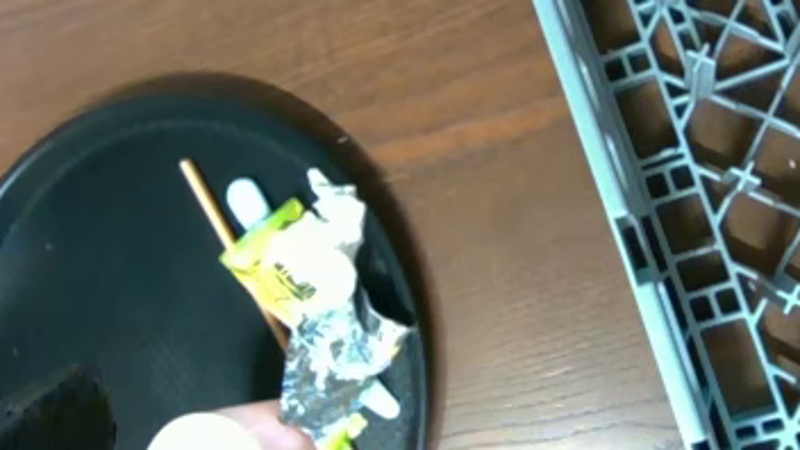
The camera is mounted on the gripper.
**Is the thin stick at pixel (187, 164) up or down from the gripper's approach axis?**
down

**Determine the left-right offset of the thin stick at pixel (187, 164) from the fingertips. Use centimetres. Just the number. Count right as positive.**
-19.6

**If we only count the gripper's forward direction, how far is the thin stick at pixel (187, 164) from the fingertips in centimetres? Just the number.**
35.7

